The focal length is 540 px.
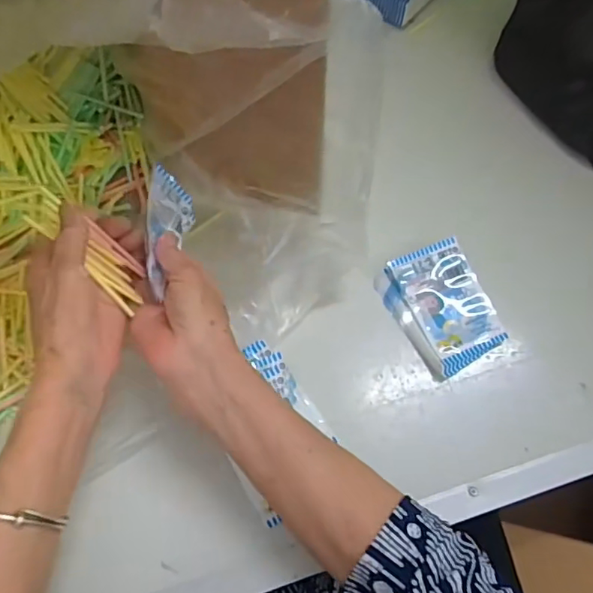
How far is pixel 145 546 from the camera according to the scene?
405mm

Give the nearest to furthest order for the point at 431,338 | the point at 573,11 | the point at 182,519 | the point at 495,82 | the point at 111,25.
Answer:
the point at 111,25, the point at 182,519, the point at 431,338, the point at 573,11, the point at 495,82

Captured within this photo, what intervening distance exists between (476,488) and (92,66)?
0.480 metres

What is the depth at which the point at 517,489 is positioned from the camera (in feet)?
1.341

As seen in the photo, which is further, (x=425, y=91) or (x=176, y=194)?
(x=425, y=91)

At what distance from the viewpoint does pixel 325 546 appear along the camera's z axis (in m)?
0.328

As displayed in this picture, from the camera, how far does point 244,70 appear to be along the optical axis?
0.349m

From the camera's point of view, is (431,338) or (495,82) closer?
(431,338)

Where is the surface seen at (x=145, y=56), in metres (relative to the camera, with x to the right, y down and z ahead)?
(-0.099, -0.157, 0.365)

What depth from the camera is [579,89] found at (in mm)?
535

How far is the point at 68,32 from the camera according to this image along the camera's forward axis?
29.3 centimetres

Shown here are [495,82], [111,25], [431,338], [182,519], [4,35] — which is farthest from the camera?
[495,82]

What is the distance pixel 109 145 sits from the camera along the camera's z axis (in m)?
0.493

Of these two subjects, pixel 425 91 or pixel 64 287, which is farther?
pixel 425 91

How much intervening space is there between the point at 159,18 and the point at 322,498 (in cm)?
29.6

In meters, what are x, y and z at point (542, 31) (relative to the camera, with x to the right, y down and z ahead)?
(0.245, -0.262, 0.541)

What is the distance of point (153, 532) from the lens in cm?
40.9

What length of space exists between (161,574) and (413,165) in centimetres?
54.7

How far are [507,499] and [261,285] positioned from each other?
259 mm

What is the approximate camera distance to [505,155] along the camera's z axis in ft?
2.052

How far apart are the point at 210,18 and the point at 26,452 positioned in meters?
0.276

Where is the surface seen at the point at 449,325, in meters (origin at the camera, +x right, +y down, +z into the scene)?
(0.133, 0.026, 0.462)

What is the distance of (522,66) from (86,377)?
52.2 centimetres
